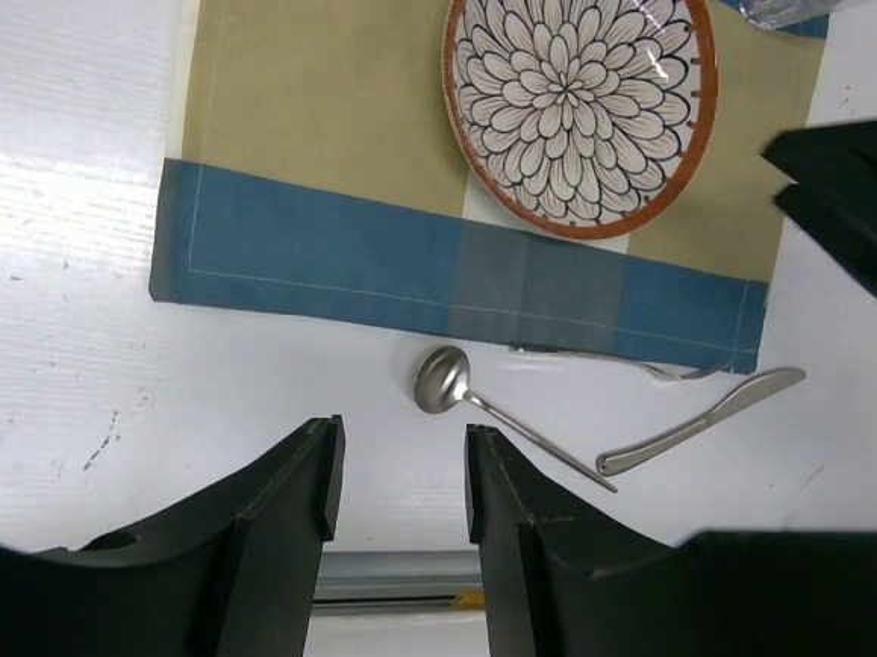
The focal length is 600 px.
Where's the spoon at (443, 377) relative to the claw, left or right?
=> right
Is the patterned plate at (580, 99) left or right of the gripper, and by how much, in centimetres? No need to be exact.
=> right 11 centimetres
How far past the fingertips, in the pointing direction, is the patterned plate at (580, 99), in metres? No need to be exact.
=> 0.32 metres
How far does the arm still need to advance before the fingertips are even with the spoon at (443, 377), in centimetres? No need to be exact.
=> 17 centimetres
